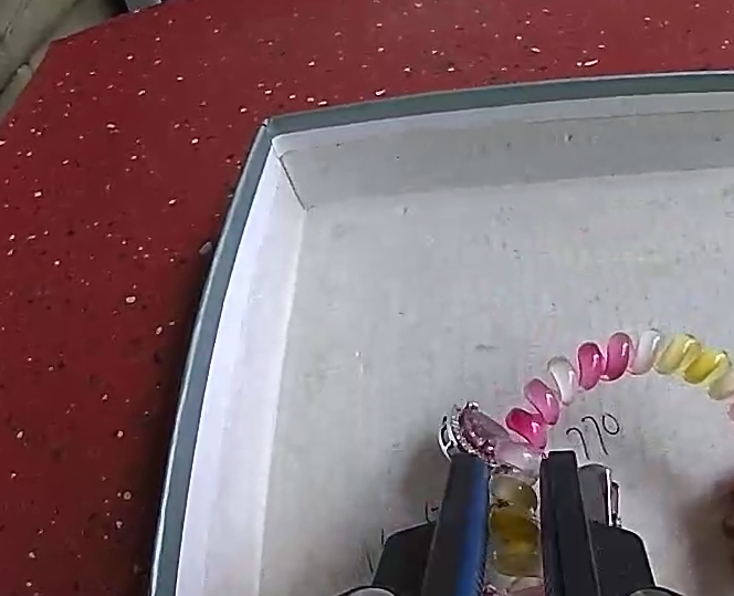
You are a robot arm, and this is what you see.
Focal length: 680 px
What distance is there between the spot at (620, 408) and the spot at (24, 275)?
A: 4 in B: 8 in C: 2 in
B
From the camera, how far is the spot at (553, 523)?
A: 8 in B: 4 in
B
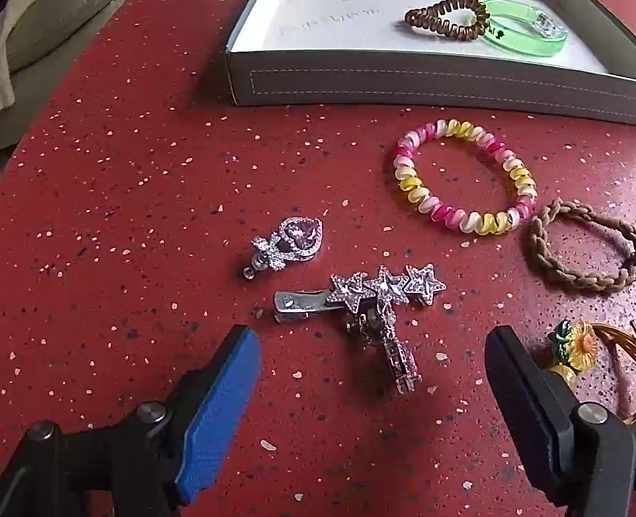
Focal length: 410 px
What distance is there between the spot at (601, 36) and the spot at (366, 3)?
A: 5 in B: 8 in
B
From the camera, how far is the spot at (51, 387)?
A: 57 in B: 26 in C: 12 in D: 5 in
D
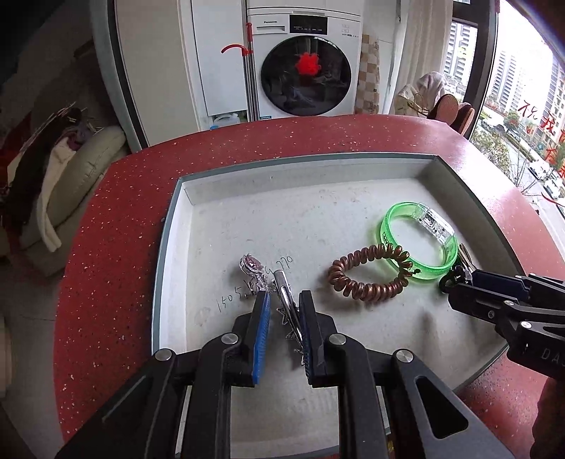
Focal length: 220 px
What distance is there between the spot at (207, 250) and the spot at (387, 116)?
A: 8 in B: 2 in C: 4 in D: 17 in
D
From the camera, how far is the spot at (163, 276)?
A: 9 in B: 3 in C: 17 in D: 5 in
D
